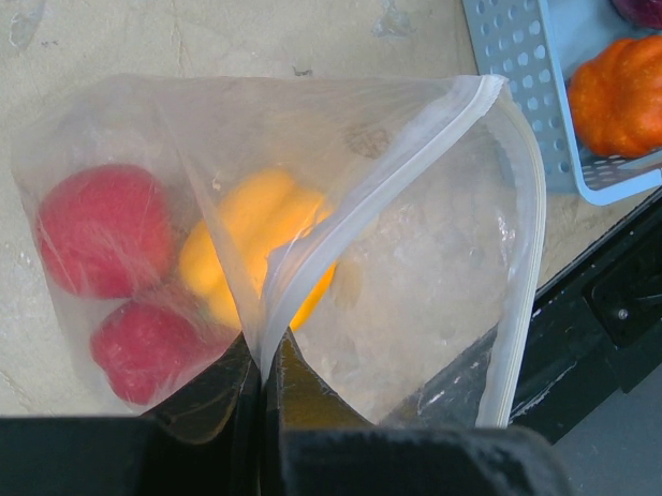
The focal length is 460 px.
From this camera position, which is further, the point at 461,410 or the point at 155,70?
the point at 461,410

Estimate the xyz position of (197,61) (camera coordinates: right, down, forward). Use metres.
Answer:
(-0.089, -0.125, 0.303)

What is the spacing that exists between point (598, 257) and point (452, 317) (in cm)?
13.7

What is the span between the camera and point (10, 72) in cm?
26.9

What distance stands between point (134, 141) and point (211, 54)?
3.13 inches

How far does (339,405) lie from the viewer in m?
0.081

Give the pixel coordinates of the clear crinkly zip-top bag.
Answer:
(434,261)

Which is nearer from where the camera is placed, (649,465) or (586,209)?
(586,209)

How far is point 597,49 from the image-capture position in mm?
389

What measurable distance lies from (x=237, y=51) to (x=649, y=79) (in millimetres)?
277

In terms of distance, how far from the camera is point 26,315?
0.938ft

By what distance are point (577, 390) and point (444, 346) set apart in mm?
130

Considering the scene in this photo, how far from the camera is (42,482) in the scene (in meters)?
0.028

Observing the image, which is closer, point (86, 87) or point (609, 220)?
point (86, 87)

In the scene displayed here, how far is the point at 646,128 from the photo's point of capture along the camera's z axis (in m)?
0.335

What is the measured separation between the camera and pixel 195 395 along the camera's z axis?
8.2 cm

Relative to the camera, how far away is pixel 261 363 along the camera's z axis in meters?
0.102

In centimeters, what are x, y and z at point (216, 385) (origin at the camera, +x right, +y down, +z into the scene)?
(-2.2, 2.7, 8.8)
